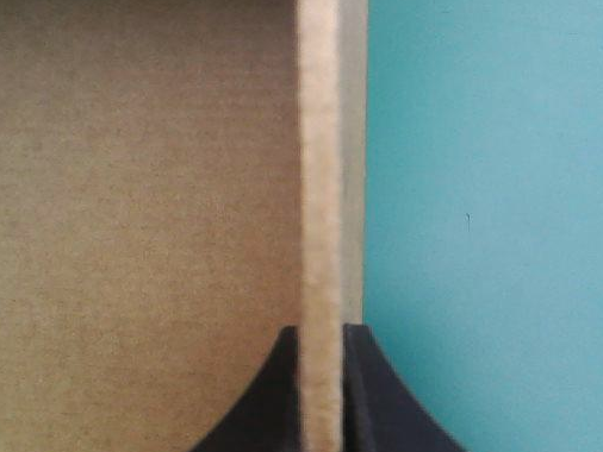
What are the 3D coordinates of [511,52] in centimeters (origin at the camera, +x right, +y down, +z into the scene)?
(16.0, -13.2, 44.2)

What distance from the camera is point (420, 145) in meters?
0.436

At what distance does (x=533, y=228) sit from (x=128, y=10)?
1.020ft

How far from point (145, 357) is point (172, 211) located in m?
0.050

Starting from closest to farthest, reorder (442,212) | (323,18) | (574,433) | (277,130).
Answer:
1. (323,18)
2. (277,130)
3. (574,433)
4. (442,212)

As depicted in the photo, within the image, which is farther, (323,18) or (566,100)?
(566,100)

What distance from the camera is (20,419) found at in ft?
0.679

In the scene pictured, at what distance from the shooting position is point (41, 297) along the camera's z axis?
197mm

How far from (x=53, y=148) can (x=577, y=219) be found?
0.334 m

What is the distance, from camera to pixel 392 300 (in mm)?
404

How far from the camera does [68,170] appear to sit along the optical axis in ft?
0.614

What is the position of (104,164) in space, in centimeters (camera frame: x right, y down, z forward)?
(-6.1, -1.9, 18.5)

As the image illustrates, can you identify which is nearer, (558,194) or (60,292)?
(60,292)

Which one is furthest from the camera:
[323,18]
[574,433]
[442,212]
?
[442,212]

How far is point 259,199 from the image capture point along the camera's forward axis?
0.594 ft

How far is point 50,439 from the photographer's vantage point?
207 millimetres

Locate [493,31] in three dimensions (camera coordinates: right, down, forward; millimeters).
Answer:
(149, -151, 452)

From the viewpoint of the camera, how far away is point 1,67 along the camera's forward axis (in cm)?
18.4

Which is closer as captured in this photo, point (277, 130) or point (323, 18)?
point (323, 18)

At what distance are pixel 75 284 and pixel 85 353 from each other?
24mm

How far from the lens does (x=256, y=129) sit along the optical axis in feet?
0.582

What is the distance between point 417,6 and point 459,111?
0.339 feet

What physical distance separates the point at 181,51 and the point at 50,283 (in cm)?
8.6
